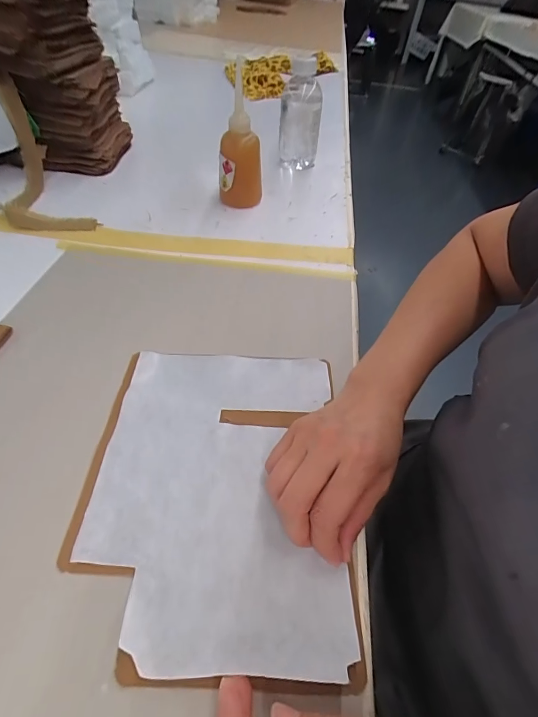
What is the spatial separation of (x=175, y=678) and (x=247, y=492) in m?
0.11

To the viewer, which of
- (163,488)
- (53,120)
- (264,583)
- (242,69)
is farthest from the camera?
(242,69)

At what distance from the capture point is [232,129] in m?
0.51

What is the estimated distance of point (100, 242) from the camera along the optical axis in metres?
0.50

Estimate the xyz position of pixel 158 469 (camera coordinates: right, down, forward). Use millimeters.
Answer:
(-84, 84, 283)

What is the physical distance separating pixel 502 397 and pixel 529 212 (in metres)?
0.18

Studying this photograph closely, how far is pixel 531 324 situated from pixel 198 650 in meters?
0.26

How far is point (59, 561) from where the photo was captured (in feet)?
0.80

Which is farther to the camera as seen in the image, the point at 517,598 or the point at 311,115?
the point at 311,115

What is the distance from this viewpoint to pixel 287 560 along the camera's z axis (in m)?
0.25

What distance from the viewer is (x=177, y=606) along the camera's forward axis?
227 millimetres

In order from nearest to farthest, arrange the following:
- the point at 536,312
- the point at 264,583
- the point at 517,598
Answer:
the point at 517,598, the point at 536,312, the point at 264,583

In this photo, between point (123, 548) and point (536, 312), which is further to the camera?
point (123, 548)

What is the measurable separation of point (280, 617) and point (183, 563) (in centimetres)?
6.9

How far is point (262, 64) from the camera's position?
1112 millimetres

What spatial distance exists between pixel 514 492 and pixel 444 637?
0.379ft

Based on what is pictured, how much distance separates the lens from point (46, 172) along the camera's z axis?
624mm

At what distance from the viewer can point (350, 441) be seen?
0.777ft

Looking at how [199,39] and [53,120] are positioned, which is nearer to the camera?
[53,120]

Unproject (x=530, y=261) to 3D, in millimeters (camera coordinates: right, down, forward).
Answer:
(189, -70, 270)

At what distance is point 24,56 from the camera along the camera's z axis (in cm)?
49.8

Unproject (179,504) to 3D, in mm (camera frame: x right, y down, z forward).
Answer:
(-64, 105, 268)

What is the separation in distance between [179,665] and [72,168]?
0.69 m
